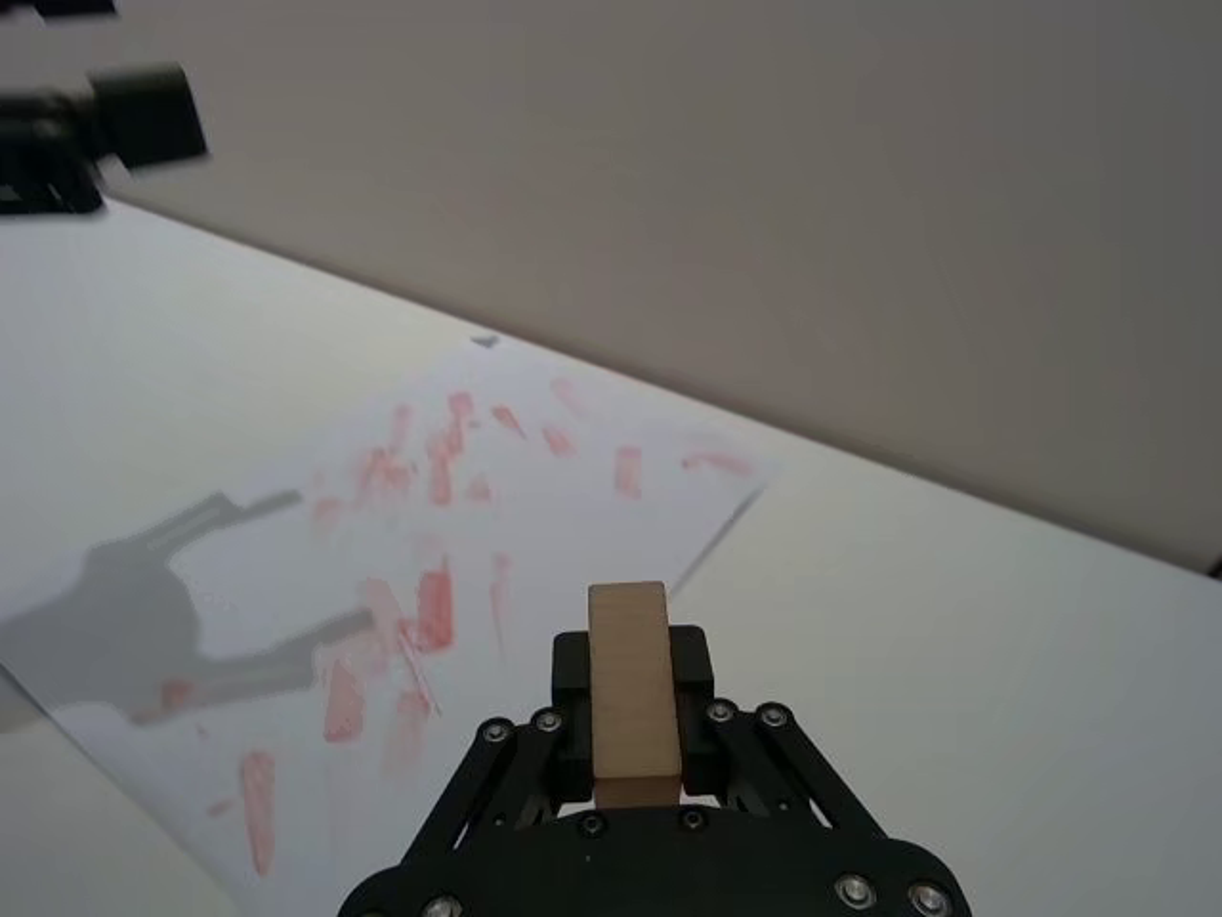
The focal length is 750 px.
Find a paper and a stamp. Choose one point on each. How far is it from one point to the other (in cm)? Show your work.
Paper: at (480, 554), depth ≈ 33.3 cm
Stamp: at (629, 652), depth ≈ 15.8 cm
Difference in the image plane ≈ 6.1 cm
Depth difference = 33.3 - 15.8 = 17.5 cm
Total distance = √(difference in the image plane² + depth difference²) = √(6.1² + 17.5²) = 18.5 cm
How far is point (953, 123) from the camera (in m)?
0.305
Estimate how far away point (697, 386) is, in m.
0.442
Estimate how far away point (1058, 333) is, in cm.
32.9
